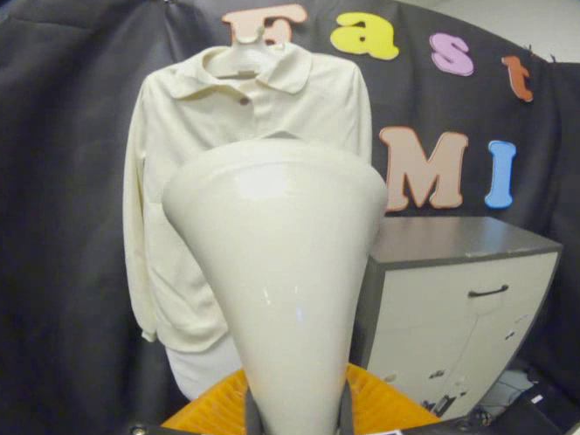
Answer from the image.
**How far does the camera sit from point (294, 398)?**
0.090 m.

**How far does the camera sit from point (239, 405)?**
0.088 m.

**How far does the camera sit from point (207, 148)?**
0.431 m.

